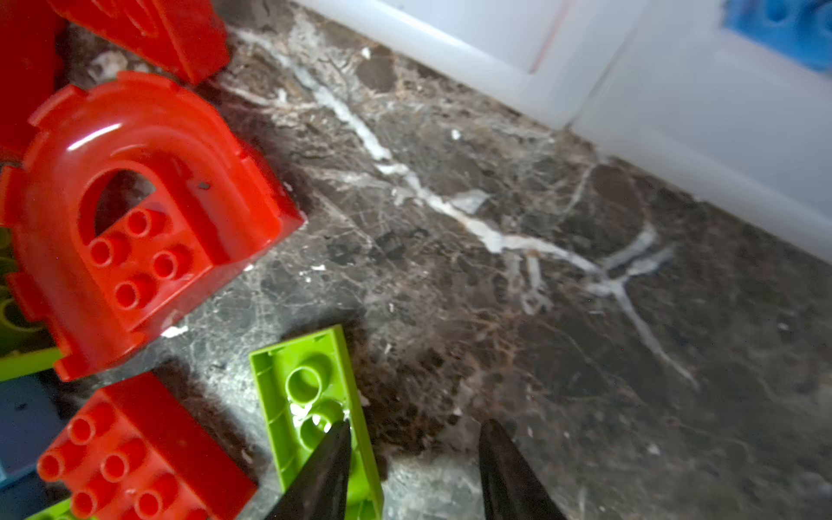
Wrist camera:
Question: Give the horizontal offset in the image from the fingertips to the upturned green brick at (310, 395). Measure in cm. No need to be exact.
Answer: left by 4 cm

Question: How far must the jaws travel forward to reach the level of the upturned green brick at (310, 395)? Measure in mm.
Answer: 17 mm

